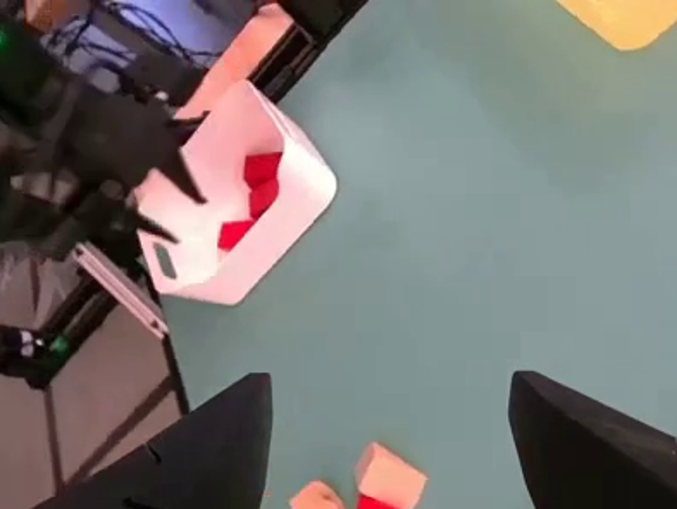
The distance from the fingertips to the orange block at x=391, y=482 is 31.4cm.
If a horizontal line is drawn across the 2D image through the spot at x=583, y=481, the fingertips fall above it.
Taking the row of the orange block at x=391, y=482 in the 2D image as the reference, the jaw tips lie above it.
